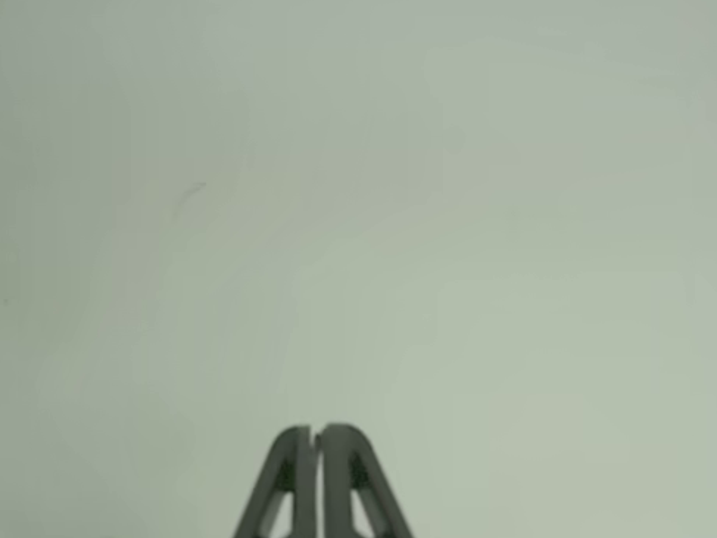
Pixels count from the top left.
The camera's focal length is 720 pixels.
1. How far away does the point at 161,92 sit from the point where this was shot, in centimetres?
The depth is 52.4 centimetres.
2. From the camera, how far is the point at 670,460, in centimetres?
66.2 centimetres or so.
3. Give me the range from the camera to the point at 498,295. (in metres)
About 0.594 metres from the camera.
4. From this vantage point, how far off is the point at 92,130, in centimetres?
Roughly 53.3 centimetres from the viewpoint.
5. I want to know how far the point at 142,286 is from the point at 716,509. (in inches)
Estimated: 22.6 inches.
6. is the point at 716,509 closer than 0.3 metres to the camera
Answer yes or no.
No.
